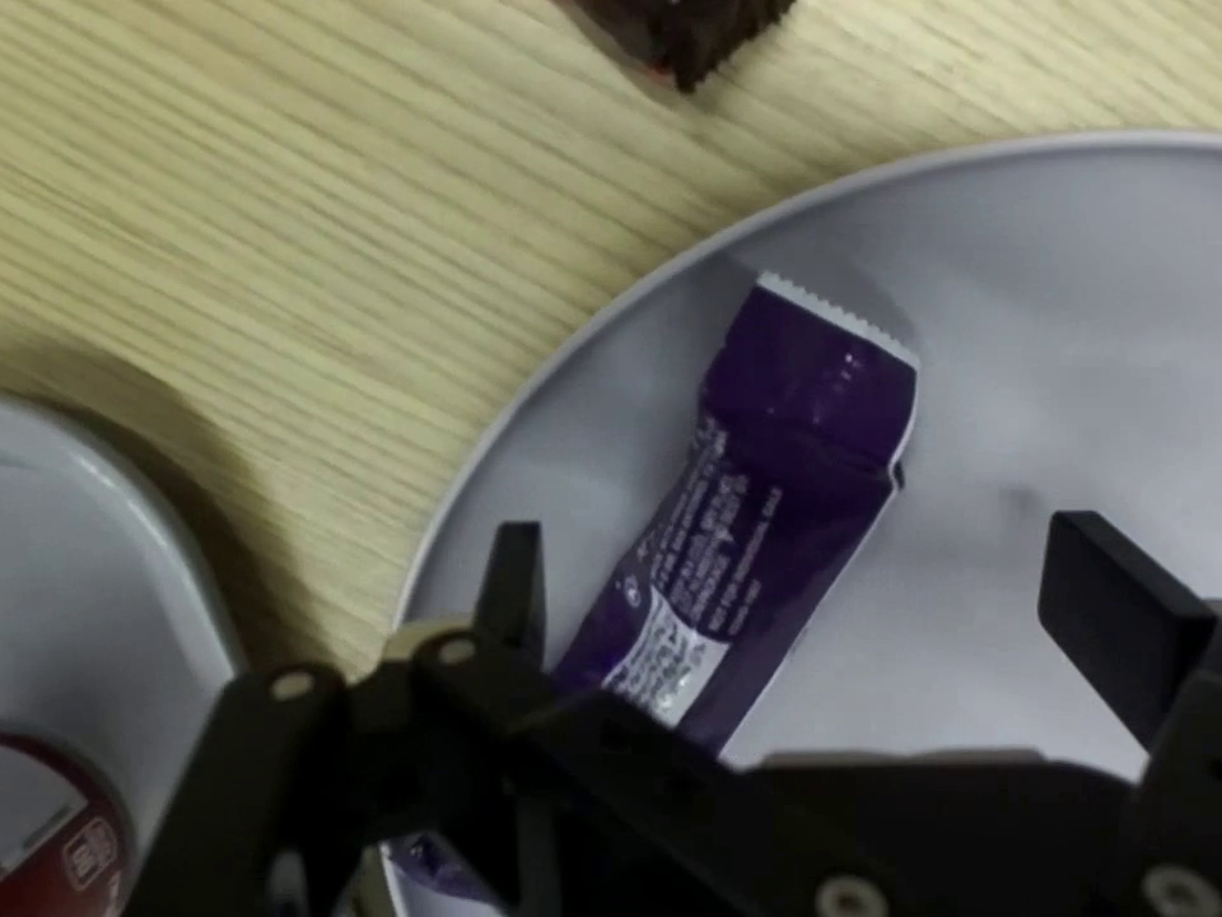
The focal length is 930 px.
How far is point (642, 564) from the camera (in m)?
0.168
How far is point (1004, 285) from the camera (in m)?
0.164
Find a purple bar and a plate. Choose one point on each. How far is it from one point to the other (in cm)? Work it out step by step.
Purple bar: at (745, 536), depth ~ 15.3 cm
Plate: at (1134, 344), depth ~ 16.5 cm
Difference across the image ~ 7.8 cm
Depth difference = 16.5 - 15.3 = 1.2 cm
Total distance = sqrt(difference across the image**2 + depth difference**2) = sqrt(7.8**2 + 1.2**2) = 7.9 cm
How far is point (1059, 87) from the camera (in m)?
0.159
